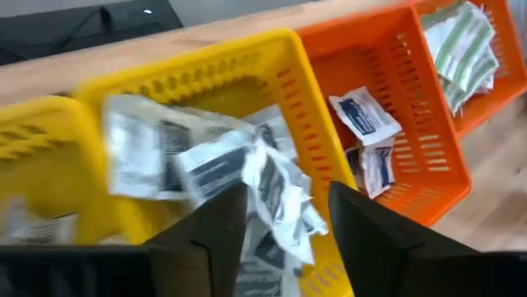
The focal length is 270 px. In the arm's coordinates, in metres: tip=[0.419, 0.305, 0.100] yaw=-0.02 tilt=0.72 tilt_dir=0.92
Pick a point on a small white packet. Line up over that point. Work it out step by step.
Small white packet: pixel (363, 115)
Where the gripper would land: (259, 199)
Gap right in the picture ≈ 0.109 m
Gap up in the picture ≈ 0.070 m
Picture right, in the arm's axes = (cos(yaw), sin(yaw)) = (cos(-0.02), sin(-0.02)) = (1.000, -0.020)
Picture up, in the arm's axes = (-sin(yaw), cos(yaw)) = (0.020, 1.000)
Move = gap right × picture right + gap up × picture up = 0.109 × (1.000, -0.020) + 0.070 × (0.020, 1.000) = (0.110, 0.068) m
Target = tip + move = (0.419, 0.305) + (0.110, 0.068) = (0.529, 0.373) m
Distance to move = √(0.110² + 0.068²) = 0.129 m
Lined up to begin with (within 0.02 m)? 0.129 ≥ 0.02, so no
